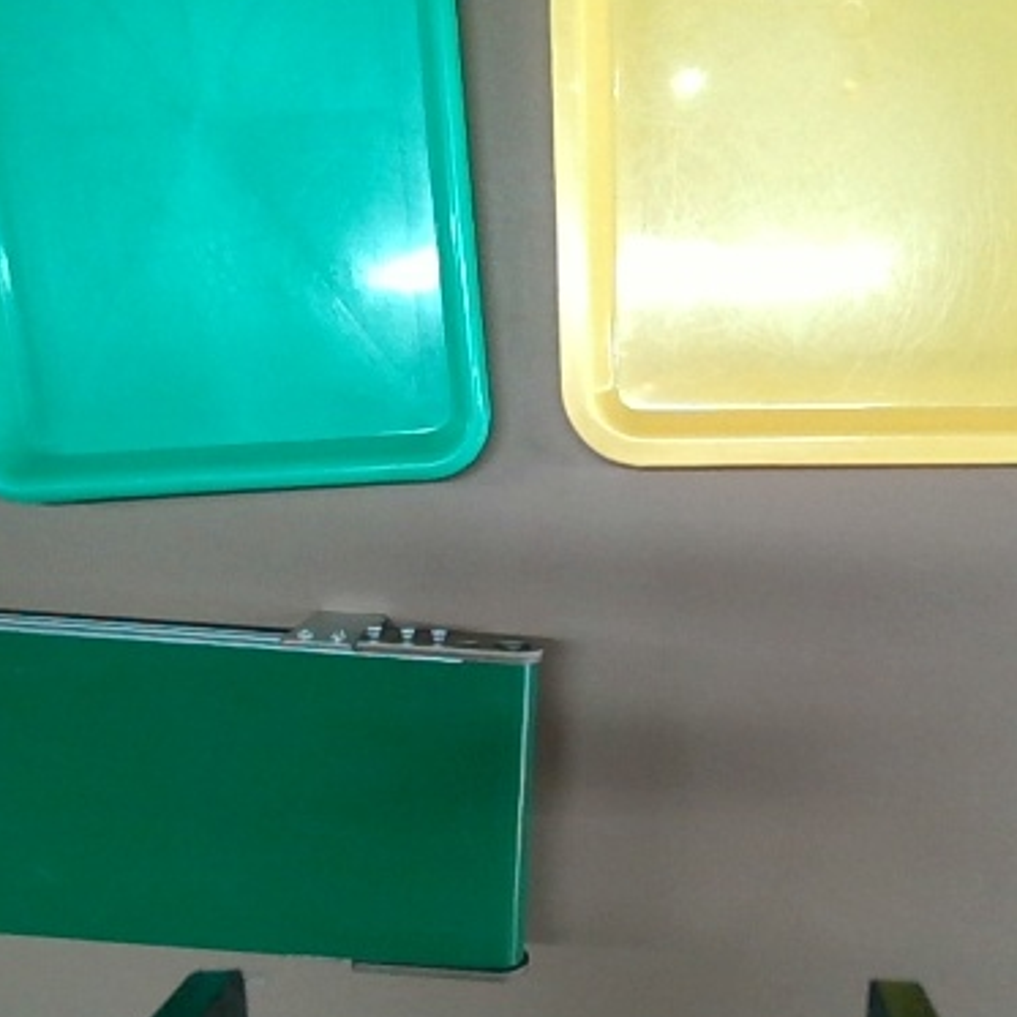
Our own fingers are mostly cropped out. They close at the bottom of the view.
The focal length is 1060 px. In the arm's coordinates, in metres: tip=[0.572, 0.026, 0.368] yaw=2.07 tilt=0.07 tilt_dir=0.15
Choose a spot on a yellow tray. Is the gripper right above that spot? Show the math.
Yellow tray: at (862, 186)
Where the gripper would land: (625, 607)
Gap right in the picture ≈ 0.112 m
Gap up in the picture ≈ 0.197 m
Picture right, in the arm's axes = (cos(yaw), sin(yaw)) = (cos(2.07), sin(2.07)) = (-0.479, 0.878)
Picture up, in the arm's axes = (-sin(yaw), cos(yaw)) = (-0.878, -0.479)
Move = gap right × picture right + gap up × picture up = 0.112 × (-0.479, 0.878) + 0.197 × (-0.878, -0.479) = (-0.227, 0.004) m
Goal = tip + move = (0.572, 0.026) + (-0.227, 0.004) = (0.345, 0.030) m
Length of the move = √((-0.227)² + 0.004²) = 0.227 m
Lined up (within 0.02 m)? 0.227 ≥ 0.02, so no
